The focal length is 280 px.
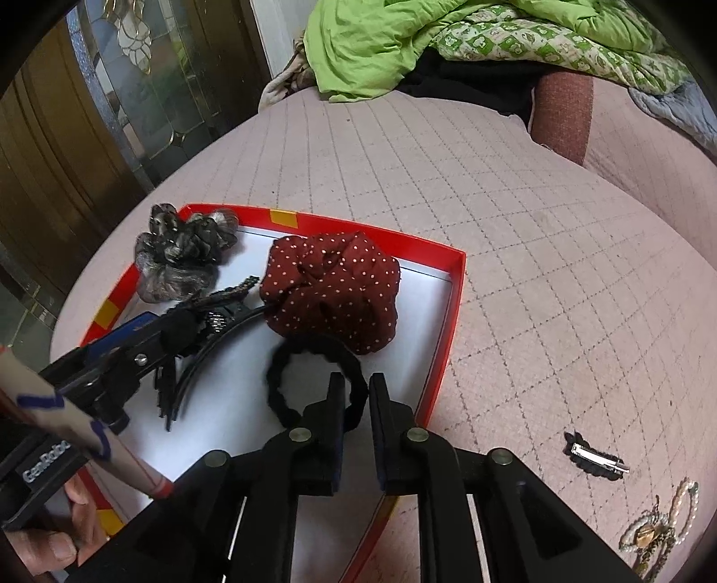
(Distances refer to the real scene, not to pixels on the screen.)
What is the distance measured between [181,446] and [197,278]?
4.44 inches

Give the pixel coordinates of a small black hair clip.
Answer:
(594,456)

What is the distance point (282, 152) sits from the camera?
0.320 m

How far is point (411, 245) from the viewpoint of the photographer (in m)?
0.171

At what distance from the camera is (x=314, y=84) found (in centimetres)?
48.1

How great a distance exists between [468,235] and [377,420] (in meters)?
0.173

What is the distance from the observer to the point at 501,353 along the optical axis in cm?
15.1

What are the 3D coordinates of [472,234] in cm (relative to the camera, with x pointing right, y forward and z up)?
(9.6, 20.3, 6.1)

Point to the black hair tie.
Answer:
(309, 381)

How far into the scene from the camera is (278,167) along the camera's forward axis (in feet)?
0.974

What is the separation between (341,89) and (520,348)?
47.6 centimetres

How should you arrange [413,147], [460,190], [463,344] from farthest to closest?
[413,147], [460,190], [463,344]

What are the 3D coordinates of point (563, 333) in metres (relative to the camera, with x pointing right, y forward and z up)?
(0.146, 0.150, -0.017)

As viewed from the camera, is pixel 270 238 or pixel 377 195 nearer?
pixel 270 238

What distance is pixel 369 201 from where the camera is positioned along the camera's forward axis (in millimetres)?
236

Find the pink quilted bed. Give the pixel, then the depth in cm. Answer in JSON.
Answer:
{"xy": [538, 224], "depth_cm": 20.6}

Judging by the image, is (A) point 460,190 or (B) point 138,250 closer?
(B) point 138,250

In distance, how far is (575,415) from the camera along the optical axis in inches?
4.76

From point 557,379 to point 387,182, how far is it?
0.225 metres

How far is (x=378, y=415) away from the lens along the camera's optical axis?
0.089 metres
